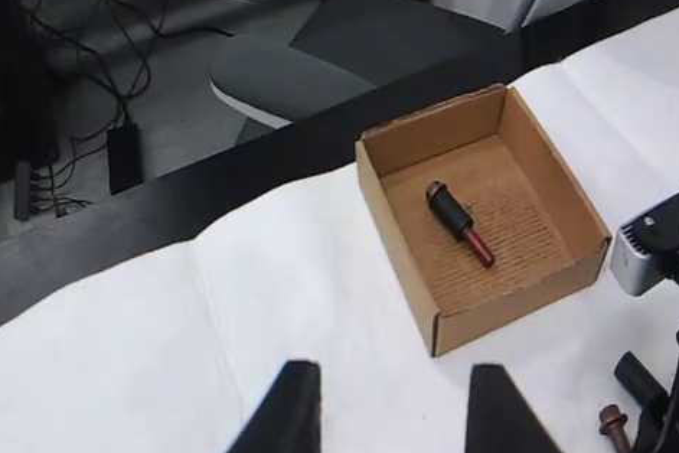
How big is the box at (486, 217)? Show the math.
Real size ≈ 17.8 cm
Endpoints: (439, 104), (527, 313)
Apparent size = √((527 - 439)² + (313 - 104)²) = 227 px
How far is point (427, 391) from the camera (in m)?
0.466
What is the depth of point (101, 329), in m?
0.482
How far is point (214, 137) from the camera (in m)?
1.543
